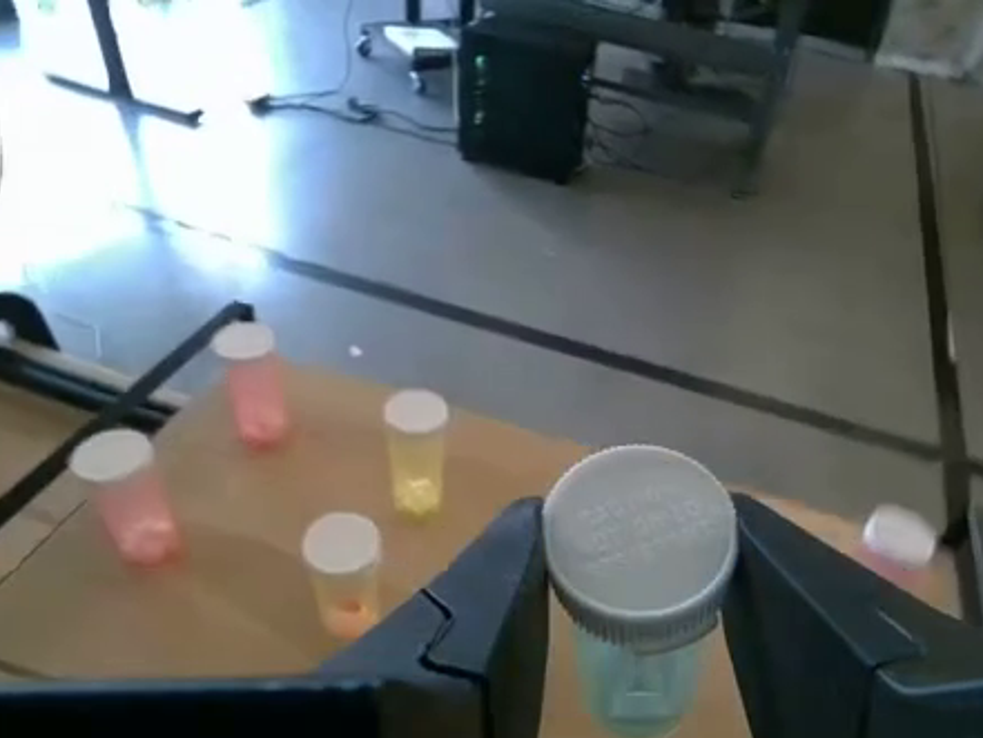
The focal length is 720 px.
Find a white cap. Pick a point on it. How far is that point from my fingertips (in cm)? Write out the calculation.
Where the fingertips would meet: pixel (639, 525), depth: about 10.9 cm
White cap: pixel (640, 520), depth: about 9.4 cm
Ahead = object depth - fingertip depth = 9.4 - 10.9 = -1.5 cm
Right of the fingertips: about -0.1 cm
Down from the fingertips: about -0.3 cm
Straight-line distance = sqrt(ahead^2 + right^2 + down^2) = sqrt((-1.5)^2 + (-0.1)^2 + (-0.3)^2) = 1.5 cm
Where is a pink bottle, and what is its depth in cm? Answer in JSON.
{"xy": [246, 344], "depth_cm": 32.8}
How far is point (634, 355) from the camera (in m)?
2.067
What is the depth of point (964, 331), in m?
2.432
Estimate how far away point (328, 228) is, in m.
2.339
